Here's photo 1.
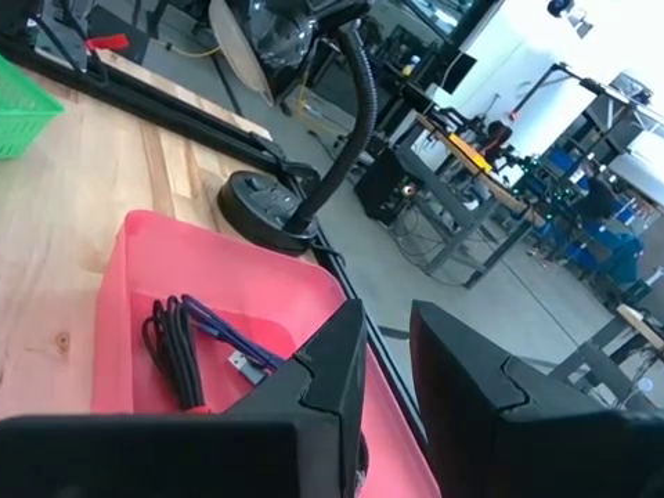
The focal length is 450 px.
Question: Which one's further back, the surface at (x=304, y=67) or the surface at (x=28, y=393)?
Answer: surface at (x=304, y=67)

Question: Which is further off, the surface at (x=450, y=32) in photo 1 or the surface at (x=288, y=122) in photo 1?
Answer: surface at (x=450, y=32) in photo 1

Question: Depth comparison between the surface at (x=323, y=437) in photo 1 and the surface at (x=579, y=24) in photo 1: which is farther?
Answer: surface at (x=579, y=24) in photo 1

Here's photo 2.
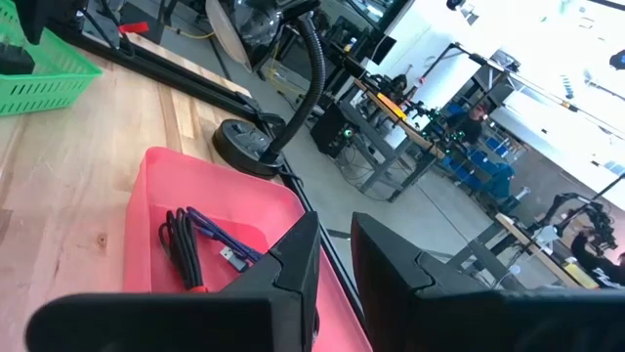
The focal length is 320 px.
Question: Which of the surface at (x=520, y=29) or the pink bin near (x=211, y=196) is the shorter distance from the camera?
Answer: pink bin near (x=211, y=196)

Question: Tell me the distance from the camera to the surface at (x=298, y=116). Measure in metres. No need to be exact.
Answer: 0.5

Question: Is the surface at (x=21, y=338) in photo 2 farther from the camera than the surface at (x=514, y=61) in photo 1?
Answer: nope

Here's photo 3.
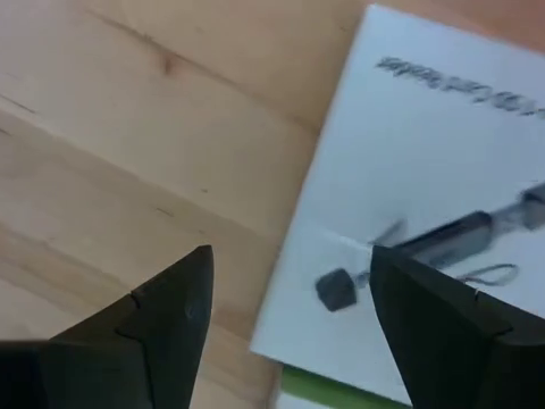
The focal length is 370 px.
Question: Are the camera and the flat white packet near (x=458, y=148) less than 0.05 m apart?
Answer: nope

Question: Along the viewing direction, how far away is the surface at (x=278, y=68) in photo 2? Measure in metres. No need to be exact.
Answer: 4.2

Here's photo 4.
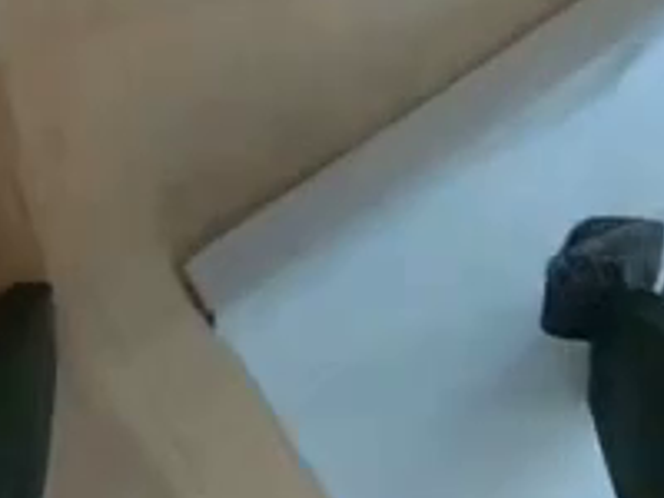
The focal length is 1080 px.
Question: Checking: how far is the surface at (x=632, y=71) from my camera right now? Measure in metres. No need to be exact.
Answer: 0.1

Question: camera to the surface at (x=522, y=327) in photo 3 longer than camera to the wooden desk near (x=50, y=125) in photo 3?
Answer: nope

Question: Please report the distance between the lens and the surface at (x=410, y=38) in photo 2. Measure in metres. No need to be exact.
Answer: 4.6

